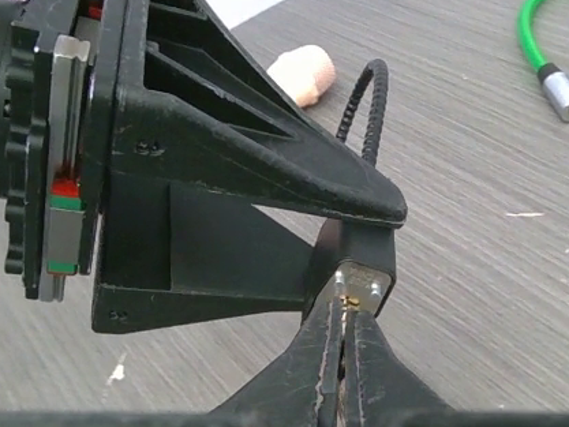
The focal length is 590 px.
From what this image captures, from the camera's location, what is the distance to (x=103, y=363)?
399 millimetres

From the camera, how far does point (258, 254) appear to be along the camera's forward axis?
0.623ft

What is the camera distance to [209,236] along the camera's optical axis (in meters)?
0.190

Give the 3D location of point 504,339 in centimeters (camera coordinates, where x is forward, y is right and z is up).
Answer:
(33.3, 13.0, -7.4)

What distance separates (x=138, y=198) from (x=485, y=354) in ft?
0.752

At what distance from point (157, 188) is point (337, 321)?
0.092m

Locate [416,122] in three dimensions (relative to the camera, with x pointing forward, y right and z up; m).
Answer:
(0.498, 0.113, 0.077)

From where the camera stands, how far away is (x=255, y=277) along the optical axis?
7.18 inches

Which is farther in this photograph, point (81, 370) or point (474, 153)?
point (474, 153)

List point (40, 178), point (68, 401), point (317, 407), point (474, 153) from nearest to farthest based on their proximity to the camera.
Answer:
1. point (317, 407)
2. point (40, 178)
3. point (68, 401)
4. point (474, 153)

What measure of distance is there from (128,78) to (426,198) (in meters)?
0.327

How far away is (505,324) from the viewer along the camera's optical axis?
0.340m

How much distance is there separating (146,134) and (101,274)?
0.053 m

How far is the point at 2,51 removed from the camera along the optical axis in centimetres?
15.8

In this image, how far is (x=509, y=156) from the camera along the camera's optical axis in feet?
1.442

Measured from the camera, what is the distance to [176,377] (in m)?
0.376

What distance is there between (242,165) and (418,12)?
541 mm

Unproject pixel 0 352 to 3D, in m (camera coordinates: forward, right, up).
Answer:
(0.429, -0.196, -0.098)

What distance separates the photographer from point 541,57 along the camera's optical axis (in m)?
0.493

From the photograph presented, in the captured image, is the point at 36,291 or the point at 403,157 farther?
the point at 403,157

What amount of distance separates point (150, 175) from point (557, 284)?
29.3cm

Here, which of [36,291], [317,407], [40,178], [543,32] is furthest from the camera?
[543,32]

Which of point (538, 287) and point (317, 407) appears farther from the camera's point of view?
point (538, 287)
